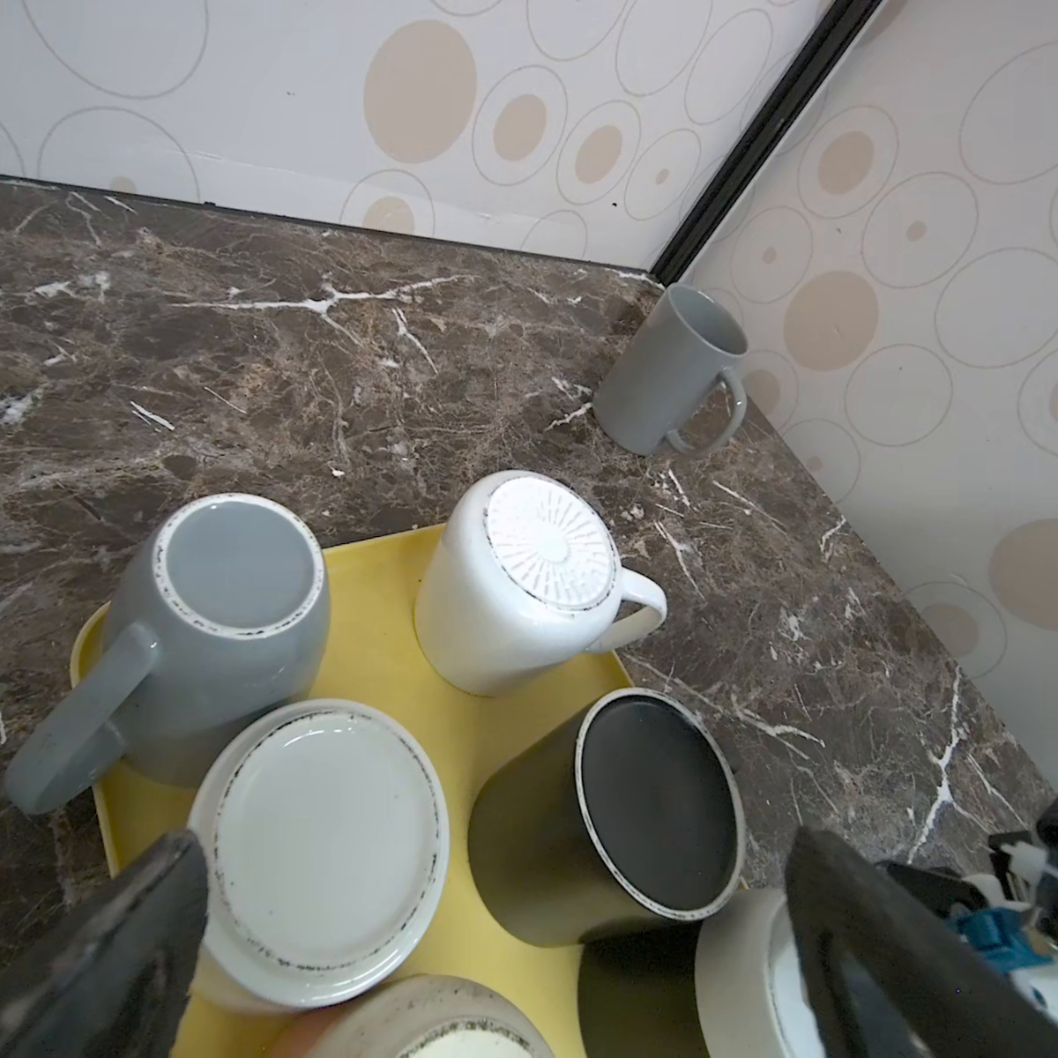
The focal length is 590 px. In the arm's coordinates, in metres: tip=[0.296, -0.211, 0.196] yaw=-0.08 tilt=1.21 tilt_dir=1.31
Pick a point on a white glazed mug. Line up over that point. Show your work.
White glazed mug: pixel (527, 585)
Going straight down, the gripper lands at: (333, 960)
Error right in the picture ~ 0.061 m
Error up in the picture ~ 0.131 m
Picture right, in the arm's axes = (cos(yaw), sin(yaw)) = (cos(-0.08), sin(-0.08)) = (0.997, -0.080)
Picture up, in the arm's axes = (-sin(yaw), cos(yaw)) = (0.080, 0.997)
Move = error right * picture right + error up * picture up = 0.061 * (0.997, -0.080) + 0.131 * (0.080, 0.997) = (0.071, 0.126) m
Target = tip + move = (0.296, -0.211) + (0.071, 0.126) = (0.367, -0.085) m
Length of the move = sqrt(0.071**2 + 0.126**2) = 0.145 m
Lined up to begin with (within 0.02 m)? 0.145 >= 0.02, so no
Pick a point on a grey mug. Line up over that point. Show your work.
Grey mug: pixel (686, 350)
Going straight down, the gripper lands at: (333, 960)
Error right in the picture ~ 0.199 m
Error up in the picture ~ 0.367 m
Picture right, in the arm's axes = (cos(yaw), sin(yaw)) = (cos(-0.08), sin(-0.08)) = (0.997, -0.080)
Picture up, in the arm's axes = (-sin(yaw), cos(yaw)) = (0.080, 0.997)
Move = error right * picture right + error up * picture up = 0.199 * (0.997, -0.080) + 0.367 * (0.080, 0.997) = (0.228, 0.350) m
Target = tip + move = (0.296, -0.211) + (0.228, 0.350) = (0.524, 0.139) m
Length of the move = sqrt(0.228**2 + 0.350**2) = 0.418 m
Lined up to begin with (within 0.02 m)? 0.418 >= 0.02, so no
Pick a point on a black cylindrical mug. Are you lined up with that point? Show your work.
Black cylindrical mug: pixel (604, 843)
Going straight down, the gripper lands at: (333, 960)
Error right in the picture ~ 0.085 m
Error up in the picture ~ 0.034 m
Picture right, in the arm's axes = (cos(yaw), sin(yaw)) = (cos(-0.08), sin(-0.08)) = (0.997, -0.080)
Picture up, in the arm's axes = (-sin(yaw), cos(yaw)) = (0.080, 0.997)
Move = error right * picture right + error up * picture up = 0.085 * (0.997, -0.080) + 0.034 * (0.080, 0.997) = (0.087, 0.027) m
Target = tip + move = (0.296, -0.211) + (0.087, 0.027) = (0.383, -0.184) m
Length of the move = sqrt(0.087**2 + 0.027**2) = 0.091 m
Lined up (within 0.02 m)? 0.091 >= 0.02, so no
